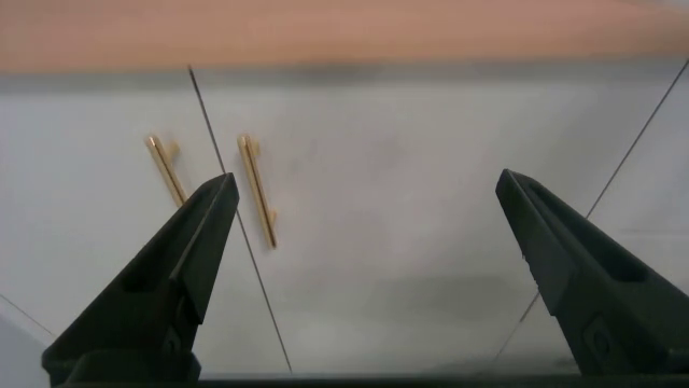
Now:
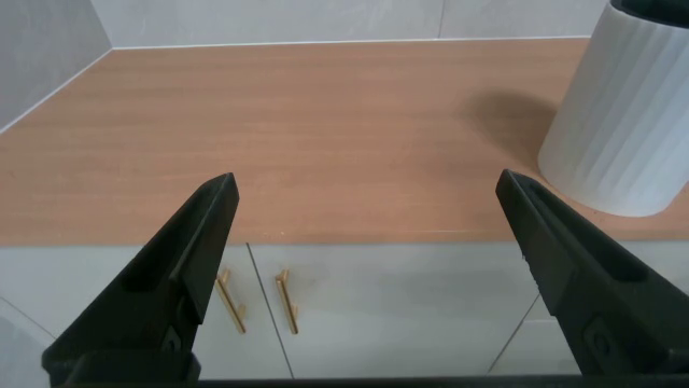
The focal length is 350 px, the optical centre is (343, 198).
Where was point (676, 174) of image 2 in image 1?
out of view
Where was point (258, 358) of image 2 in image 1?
[230, 305]
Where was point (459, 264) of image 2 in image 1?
[513, 105]
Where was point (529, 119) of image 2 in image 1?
out of view
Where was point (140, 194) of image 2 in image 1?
out of view
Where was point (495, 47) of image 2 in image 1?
out of view
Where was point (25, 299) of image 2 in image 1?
out of view
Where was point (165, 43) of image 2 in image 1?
out of view
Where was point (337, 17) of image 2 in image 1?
out of view
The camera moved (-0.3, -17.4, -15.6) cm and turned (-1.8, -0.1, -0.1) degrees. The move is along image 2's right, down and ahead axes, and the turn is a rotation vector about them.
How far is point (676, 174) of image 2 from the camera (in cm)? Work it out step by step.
Match in image 1: out of view, so can't triangulate
Depth by eye ≈ 36.0 cm
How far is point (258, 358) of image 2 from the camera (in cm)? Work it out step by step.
Match in image 1: (230, 305)
Lens distortion: small
Corrected for the turn = (230, 305) rotated by (1.8, 0.1, 0.1) degrees = (232, 293)
Disparity in y = 293 - 358 = -65 px
Pixels from centre = 293 - 198 = 95 px
Depth = (focal length · move down - pixels from centre · move ahead) / disparity = (350 · (-17.4) - 95 · (-15.6)) / (-65) = (-6090 - (-1482)) / (-65) = -4608 / (-65) = 70.9 cm
